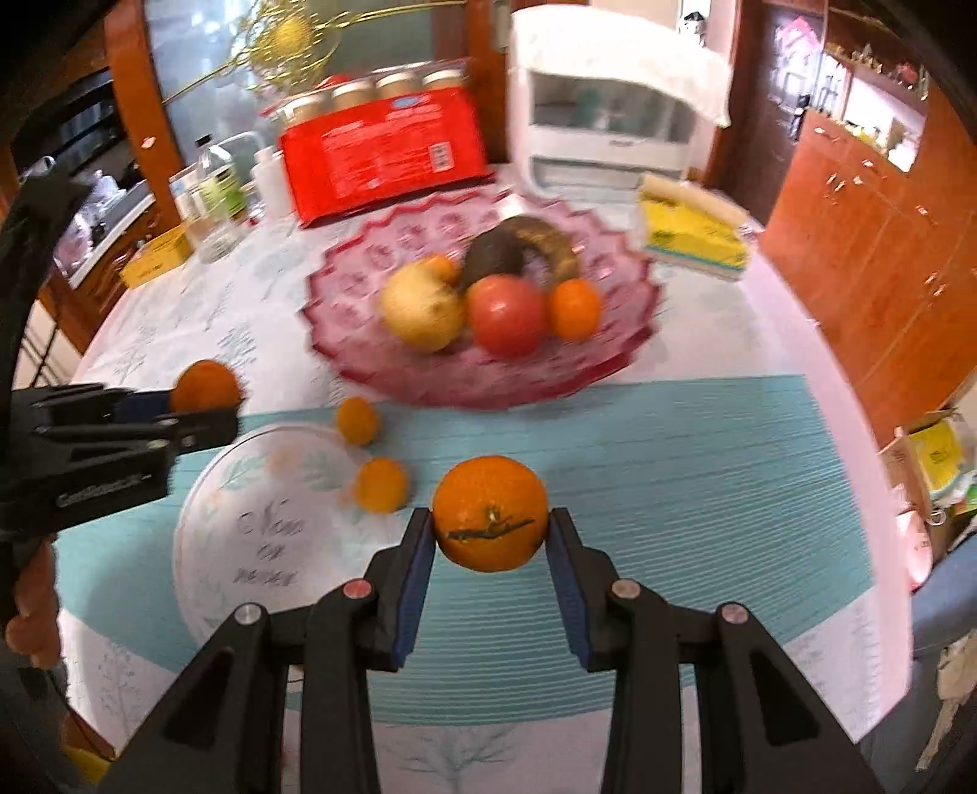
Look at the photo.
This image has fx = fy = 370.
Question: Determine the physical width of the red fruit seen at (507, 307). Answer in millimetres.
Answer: 55 millimetres

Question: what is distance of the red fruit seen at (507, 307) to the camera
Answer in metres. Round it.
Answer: 0.25 metres

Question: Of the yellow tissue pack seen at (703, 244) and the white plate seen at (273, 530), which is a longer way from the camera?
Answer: the yellow tissue pack

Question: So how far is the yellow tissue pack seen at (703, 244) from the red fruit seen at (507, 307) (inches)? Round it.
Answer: 11 inches

